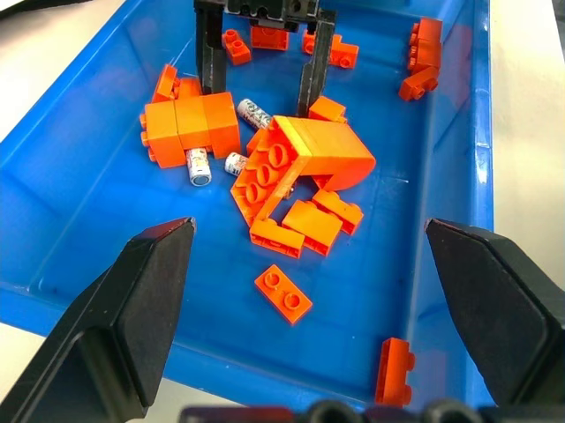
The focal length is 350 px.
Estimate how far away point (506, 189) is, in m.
0.228
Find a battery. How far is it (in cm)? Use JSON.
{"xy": [197, 156], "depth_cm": 21.5}
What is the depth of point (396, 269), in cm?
19.3
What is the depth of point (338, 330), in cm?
17.7
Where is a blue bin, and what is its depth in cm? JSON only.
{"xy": [83, 189], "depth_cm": 21.0}
